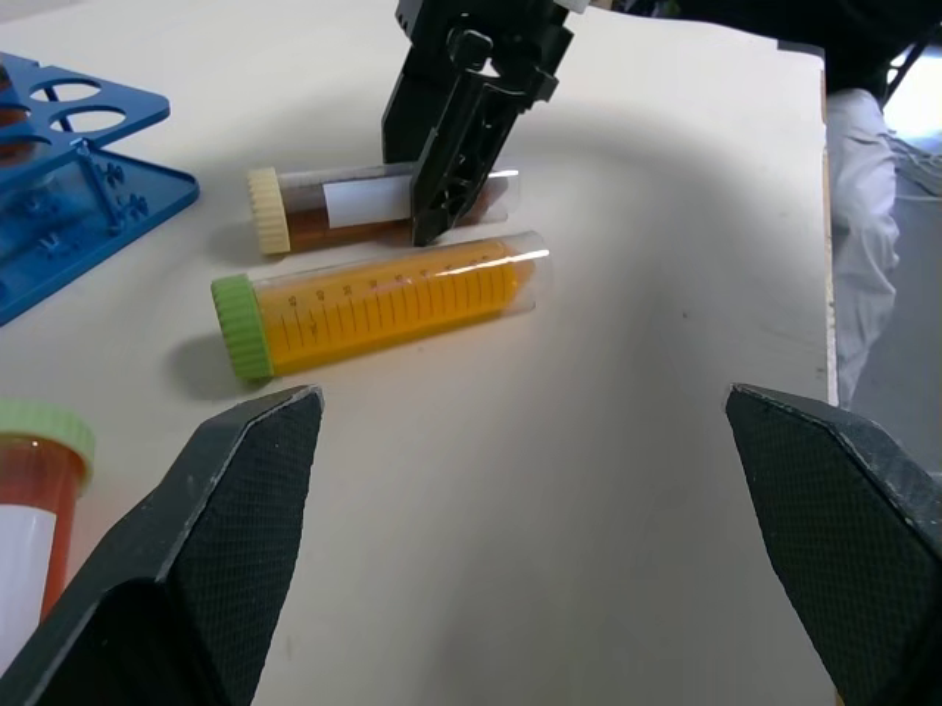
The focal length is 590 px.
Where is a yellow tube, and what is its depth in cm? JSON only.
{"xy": [296, 322], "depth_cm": 18.7}
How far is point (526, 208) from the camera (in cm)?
28.1
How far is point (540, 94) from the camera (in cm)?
21.7
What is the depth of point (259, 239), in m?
0.23
